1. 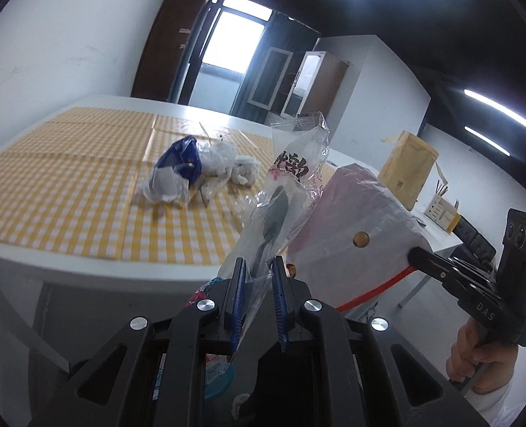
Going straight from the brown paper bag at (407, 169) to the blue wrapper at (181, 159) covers 808 millimeters.
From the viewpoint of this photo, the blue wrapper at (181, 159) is 342 millimeters away.
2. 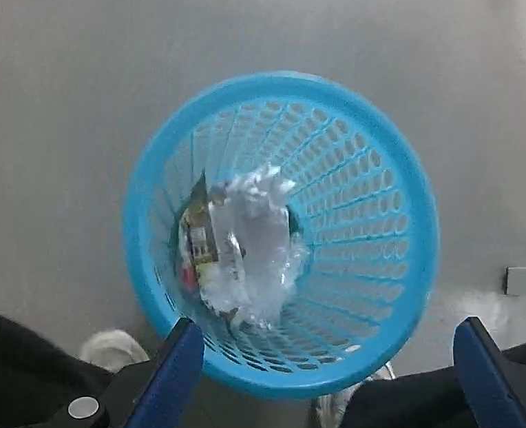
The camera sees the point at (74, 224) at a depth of 502 millimeters.
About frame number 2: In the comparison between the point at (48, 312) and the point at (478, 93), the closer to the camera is the point at (48, 312).
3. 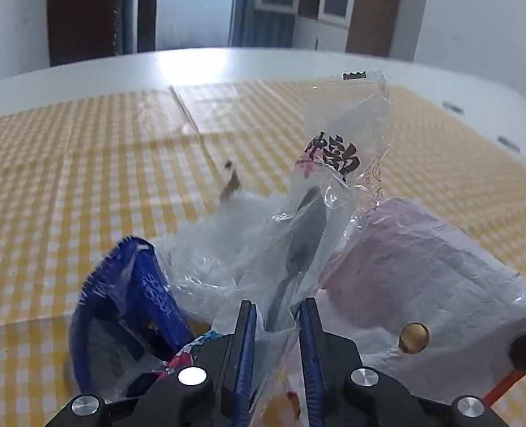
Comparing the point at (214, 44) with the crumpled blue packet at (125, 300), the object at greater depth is the point at (214, 44).
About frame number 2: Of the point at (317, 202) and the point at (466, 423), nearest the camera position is the point at (466, 423).
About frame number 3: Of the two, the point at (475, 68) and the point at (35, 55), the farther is the point at (475, 68).
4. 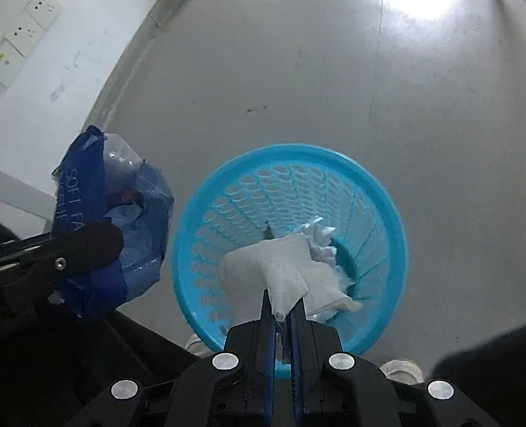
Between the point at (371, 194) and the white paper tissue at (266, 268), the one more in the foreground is the white paper tissue at (266, 268).
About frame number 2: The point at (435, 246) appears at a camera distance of 353 millimeters.
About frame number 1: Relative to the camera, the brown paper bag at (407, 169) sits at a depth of 714 millimeters.
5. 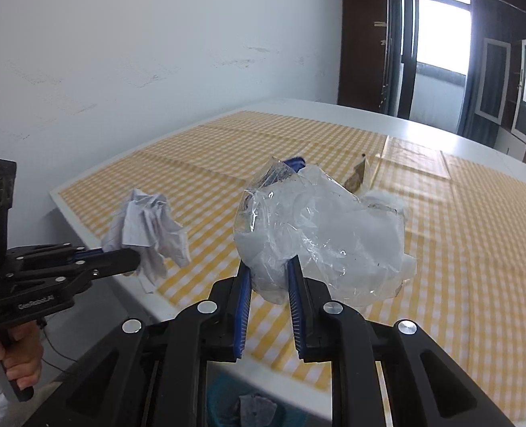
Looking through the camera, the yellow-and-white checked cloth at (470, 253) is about 271 millimeters away.
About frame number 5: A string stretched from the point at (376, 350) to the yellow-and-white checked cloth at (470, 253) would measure 348 millimeters.
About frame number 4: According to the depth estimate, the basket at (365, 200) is 353 millimeters from the camera.
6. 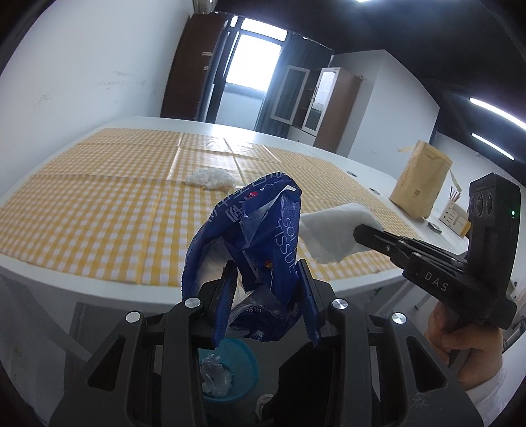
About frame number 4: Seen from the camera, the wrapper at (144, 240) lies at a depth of 156 millimeters.
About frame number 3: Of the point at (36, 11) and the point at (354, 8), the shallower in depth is the point at (36, 11).
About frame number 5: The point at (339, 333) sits 67 millimeters from the camera.
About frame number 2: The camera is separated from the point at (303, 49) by 610 millimeters.
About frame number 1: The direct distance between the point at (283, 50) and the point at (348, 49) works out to 961 millimeters.
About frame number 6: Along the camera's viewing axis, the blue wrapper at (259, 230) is 103 millimeters out.
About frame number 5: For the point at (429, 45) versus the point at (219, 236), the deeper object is the point at (429, 45).
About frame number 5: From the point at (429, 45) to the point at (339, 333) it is 3646 millimeters.
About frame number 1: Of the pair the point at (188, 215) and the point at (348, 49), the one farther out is the point at (348, 49).
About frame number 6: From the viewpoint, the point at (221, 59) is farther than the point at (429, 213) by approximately 1726 millimeters.
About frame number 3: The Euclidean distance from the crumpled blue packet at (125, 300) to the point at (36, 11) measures 2008 millimeters.
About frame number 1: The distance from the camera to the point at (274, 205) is 137 millimeters.
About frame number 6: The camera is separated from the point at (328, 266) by 304 millimeters.
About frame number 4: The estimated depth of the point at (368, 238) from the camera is 407 millimeters.
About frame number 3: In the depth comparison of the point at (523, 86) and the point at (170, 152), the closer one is the point at (170, 152).
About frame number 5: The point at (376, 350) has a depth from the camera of 64 millimeters.
